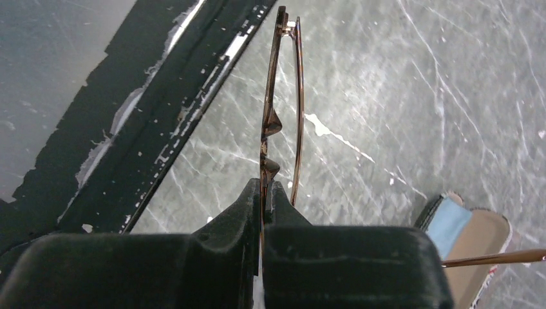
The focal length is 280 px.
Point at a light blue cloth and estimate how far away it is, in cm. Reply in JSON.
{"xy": [452, 217], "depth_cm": 38.5}
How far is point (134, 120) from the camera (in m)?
0.31
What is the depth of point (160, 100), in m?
0.32
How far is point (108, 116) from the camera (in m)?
0.30
